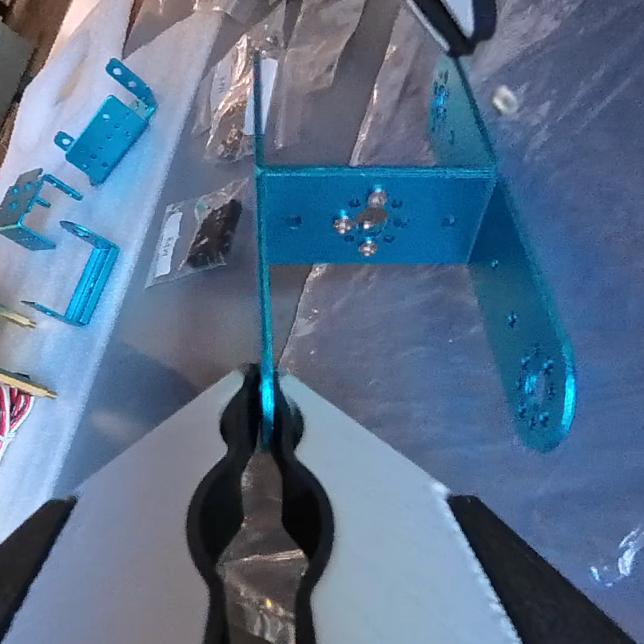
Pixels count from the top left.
Q: Is it the case that the point at (121, 368) is closer to the camera than the point at (297, 188)?
A: no
Q: From where this photo was taken, how far away is the point at (422, 630)? A rough figure will do.
A: 3 inches
Q: i need the depth for the point at (30, 416)
A rough figure will do.
A: 12 inches
